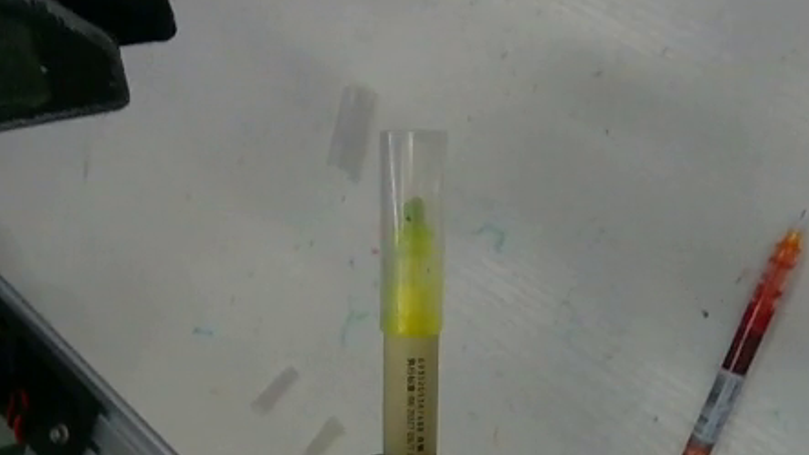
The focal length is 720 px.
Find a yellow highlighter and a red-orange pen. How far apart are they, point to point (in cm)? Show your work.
Yellow highlighter: pixel (411, 152), depth ≈ 12.9 cm
Red-orange pen: pixel (760, 311), depth ≈ 27.0 cm
Difference in the image plane ≈ 13.3 cm
Depth difference = 27.0 − 12.9 = 14.1 cm
Straight-line distance = √(difference in the image plane² + depth difference²) = √(13.3² + 14.1²) = 19.4 cm
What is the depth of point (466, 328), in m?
0.34
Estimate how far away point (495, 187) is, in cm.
32.6
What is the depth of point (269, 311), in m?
0.40
